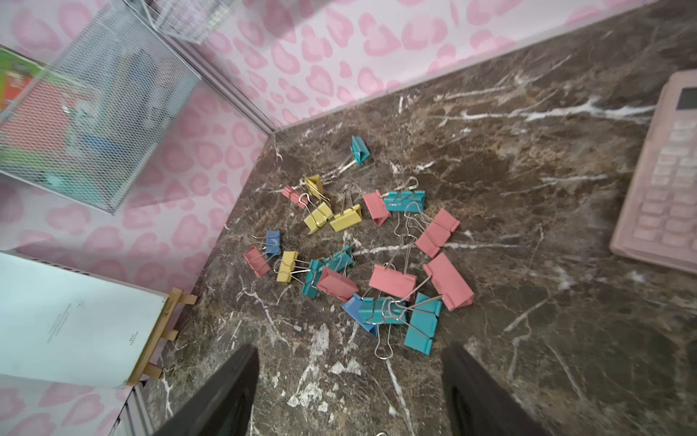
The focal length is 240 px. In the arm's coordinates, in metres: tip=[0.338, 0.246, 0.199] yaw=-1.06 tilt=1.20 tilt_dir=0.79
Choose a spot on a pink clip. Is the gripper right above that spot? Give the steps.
Pink clip: at (451, 285)
Spot straight below the gripper: (470, 392)
Error right in the picture ≈ 0.010 m (measured in the arm's xy plane; from this camera angle, the point appears left of the landing spot)
Error up in the picture ≈ 0.083 m
Picture right, in the arm's axes = (cos(yaw), sin(yaw)) = (cos(-1.06), sin(-1.06)) = (0.489, -0.872)
Picture up, in the arm's axes = (-sin(yaw), cos(yaw)) = (0.872, 0.489)
Move = error right × picture right + error up × picture up = 0.010 × (0.489, -0.872) + 0.083 × (0.872, 0.489) = (0.077, 0.032) m
Goal = tip + move = (0.338, 0.246) + (0.077, 0.032) = (0.415, 0.278) m
Length of the move = √(0.077² + 0.032²) = 0.083 m
Lined up (within 0.02 m)? 0.083 ≥ 0.02, so no
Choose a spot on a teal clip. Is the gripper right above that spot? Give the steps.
Teal clip: at (398, 200)
Spot straight below the gripper: (470, 392)
Error right in the picture ≈ -0.024 m
Error up in the picture ≈ 0.192 m
Picture right, in the arm's axes = (cos(yaw), sin(yaw)) = (cos(-1.06), sin(-1.06)) = (0.489, -0.872)
Picture up, in the arm's axes = (-sin(yaw), cos(yaw)) = (0.872, 0.489)
Move = error right × picture right + error up × picture up = -0.024 × (0.489, -0.872) + 0.192 × (0.872, 0.489) = (0.156, 0.115) m
Goal = tip + move = (0.338, 0.246) + (0.156, 0.115) = (0.494, 0.361) m
Length of the move = √(0.156² + 0.115²) = 0.194 m
Lined up (within 0.02 m)? 0.194 ≥ 0.02, so no
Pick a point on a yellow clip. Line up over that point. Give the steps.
Yellow clip: at (349, 217)
Spot straight below the gripper: (470, 392)
Error right in the picture ≈ -0.111 m
Error up in the picture ≈ 0.215 m
Picture right, in the arm's axes = (cos(yaw), sin(yaw)) = (cos(-1.06), sin(-1.06)) = (0.489, -0.872)
Picture up, in the arm's axes = (-sin(yaw), cos(yaw)) = (0.872, 0.489)
Move = error right × picture right + error up × picture up = -0.111 × (0.489, -0.872) + 0.215 × (0.872, 0.489) = (0.133, 0.202) m
Goal = tip + move = (0.338, 0.246) + (0.133, 0.202) = (0.471, 0.448) m
Length of the move = √(0.133² + 0.202²) = 0.242 m
Lined up before moving (within 0.02 m)? 0.242 ≥ 0.02, so no
